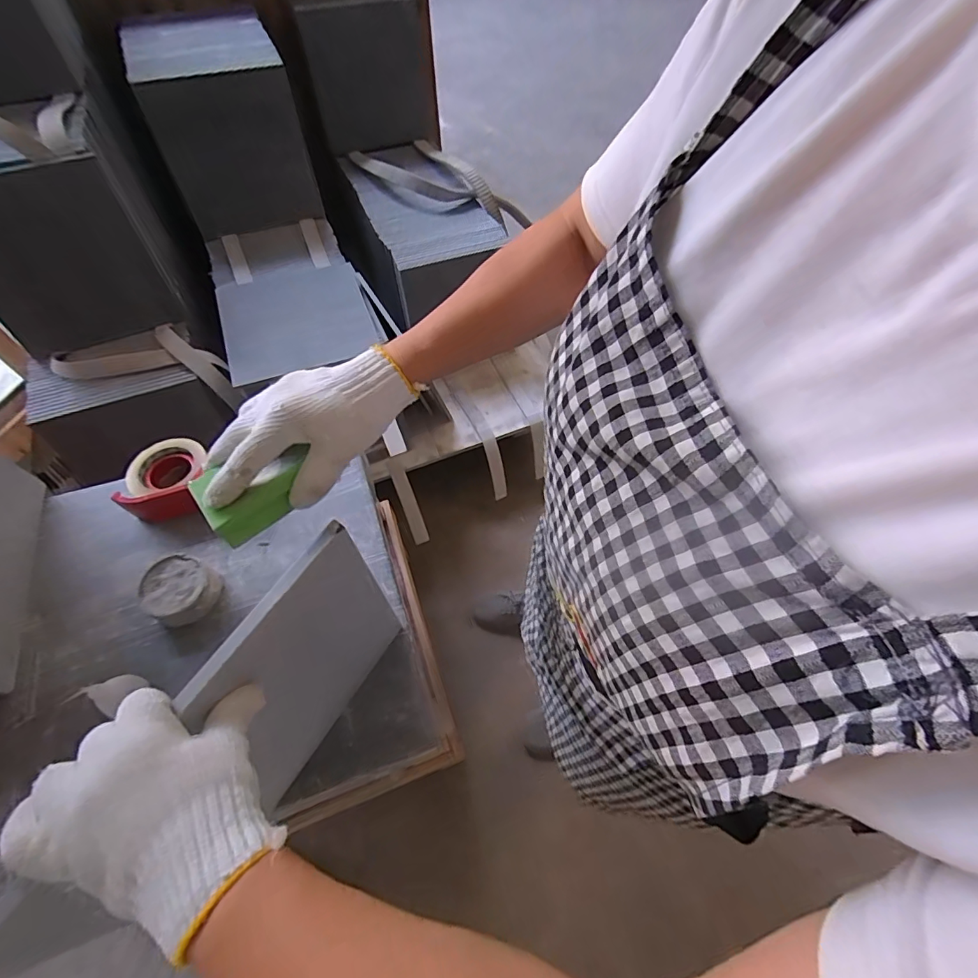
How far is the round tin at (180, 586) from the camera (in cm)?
61.0
